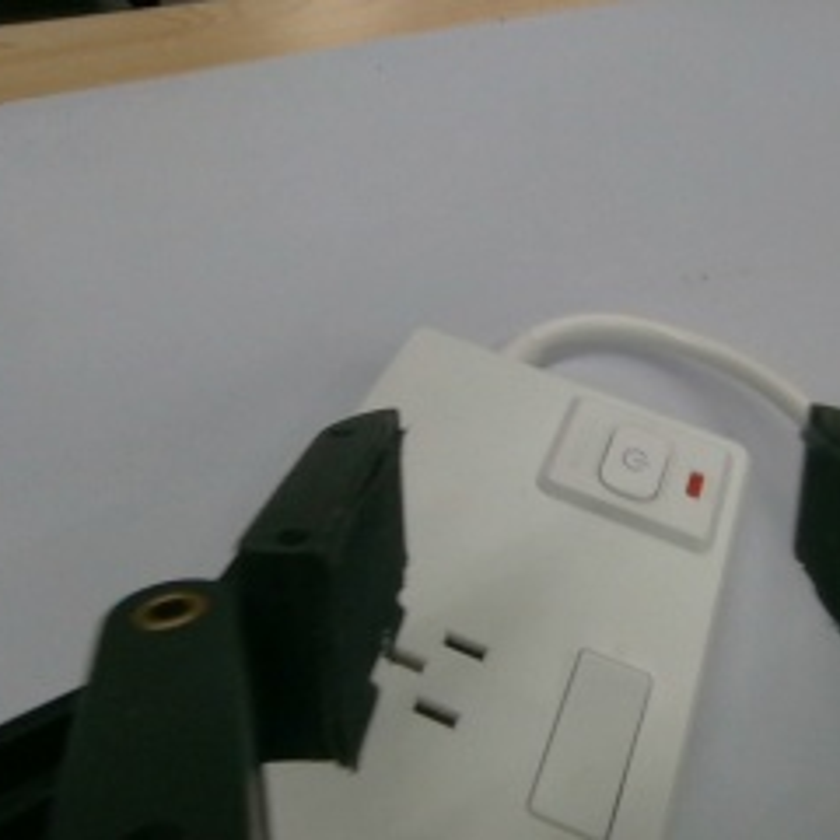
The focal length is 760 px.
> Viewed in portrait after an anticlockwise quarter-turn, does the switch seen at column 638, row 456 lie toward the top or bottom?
top
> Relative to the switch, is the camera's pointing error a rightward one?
no
